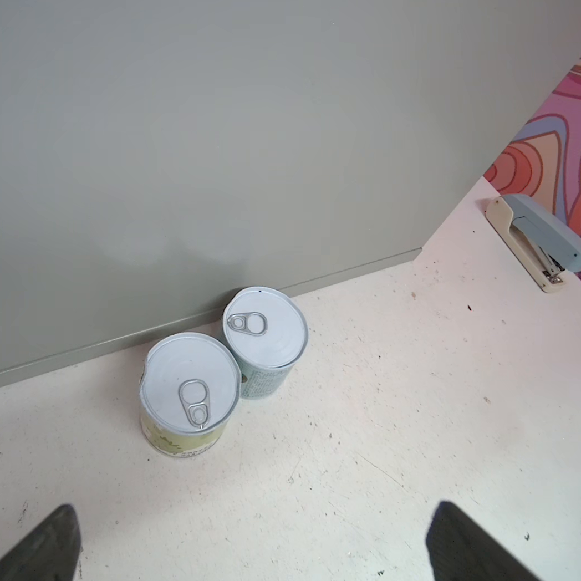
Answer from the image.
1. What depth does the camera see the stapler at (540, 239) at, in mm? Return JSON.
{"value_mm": 527}
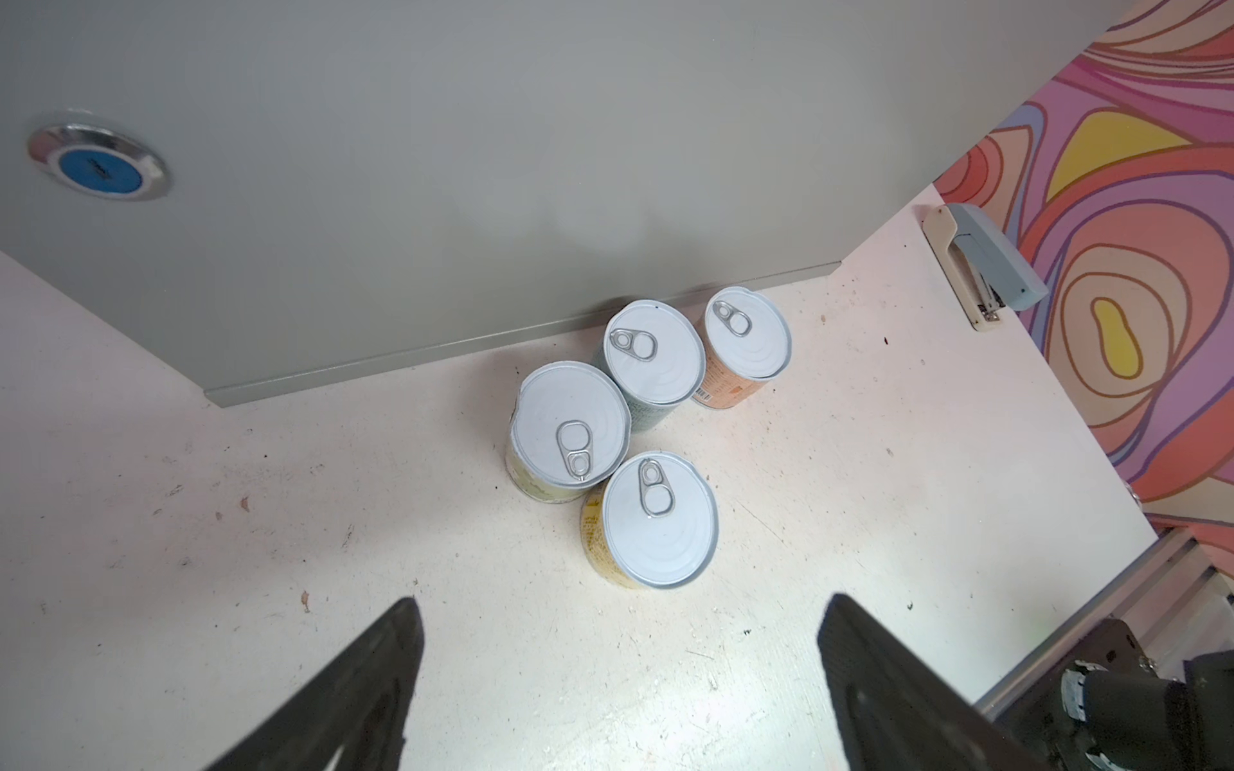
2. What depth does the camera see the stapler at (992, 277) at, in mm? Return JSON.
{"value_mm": 495}
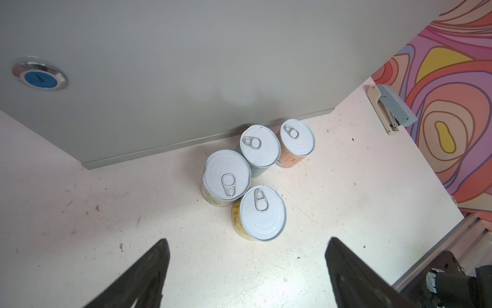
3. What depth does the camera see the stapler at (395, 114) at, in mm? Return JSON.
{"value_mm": 495}
